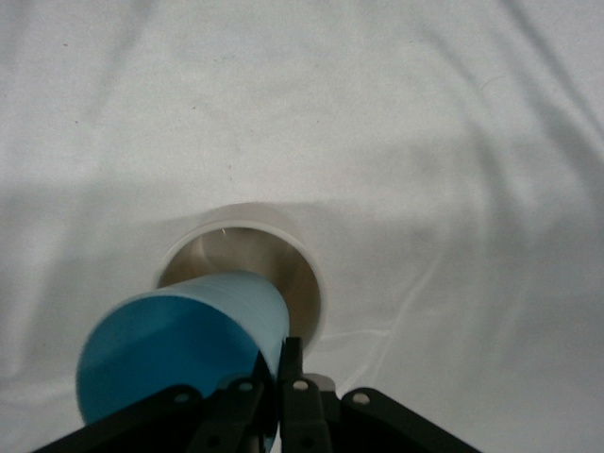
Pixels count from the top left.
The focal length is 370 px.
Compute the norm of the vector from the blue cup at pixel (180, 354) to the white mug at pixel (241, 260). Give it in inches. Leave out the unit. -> 3.5
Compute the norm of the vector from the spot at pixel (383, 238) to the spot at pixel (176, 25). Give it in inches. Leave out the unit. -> 8.1
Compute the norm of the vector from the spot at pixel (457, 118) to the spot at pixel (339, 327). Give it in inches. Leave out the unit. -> 7.2
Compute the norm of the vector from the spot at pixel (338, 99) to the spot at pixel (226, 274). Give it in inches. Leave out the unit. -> 5.6
